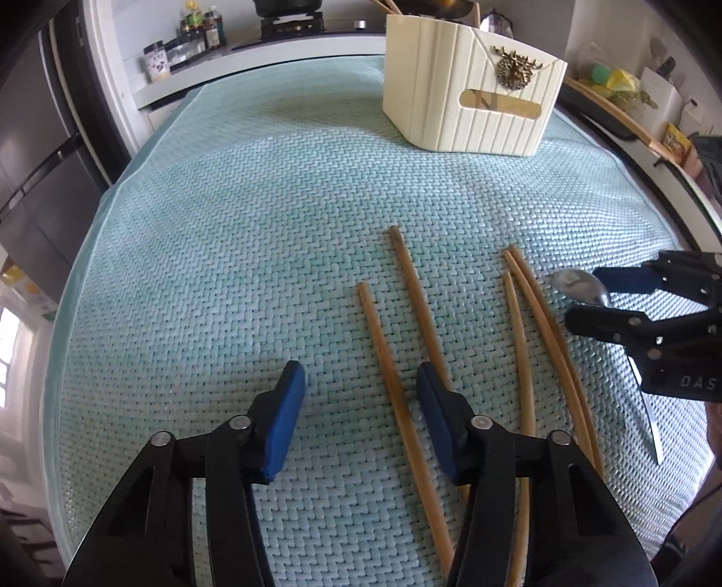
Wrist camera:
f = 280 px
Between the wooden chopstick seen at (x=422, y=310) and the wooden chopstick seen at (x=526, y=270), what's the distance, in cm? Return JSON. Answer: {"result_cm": 7.7}
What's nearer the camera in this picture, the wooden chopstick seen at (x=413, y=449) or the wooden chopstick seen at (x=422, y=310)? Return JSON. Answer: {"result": "wooden chopstick seen at (x=413, y=449)"}
